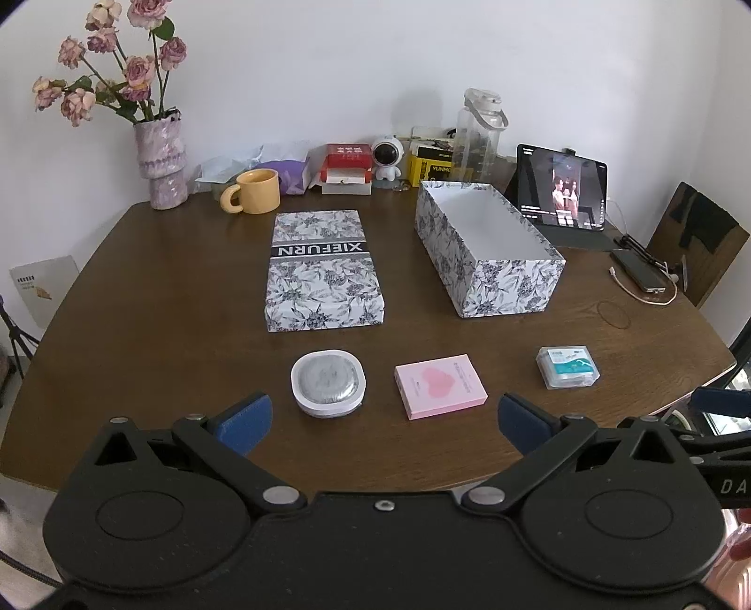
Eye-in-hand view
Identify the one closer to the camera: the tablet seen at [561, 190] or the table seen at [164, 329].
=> table
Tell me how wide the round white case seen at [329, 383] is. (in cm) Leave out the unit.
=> 8.0
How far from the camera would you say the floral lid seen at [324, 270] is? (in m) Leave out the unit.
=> 0.499
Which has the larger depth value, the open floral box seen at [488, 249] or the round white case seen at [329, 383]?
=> open floral box
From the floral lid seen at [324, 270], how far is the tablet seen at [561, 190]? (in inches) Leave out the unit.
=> 24.3
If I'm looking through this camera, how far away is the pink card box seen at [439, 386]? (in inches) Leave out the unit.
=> 15.2
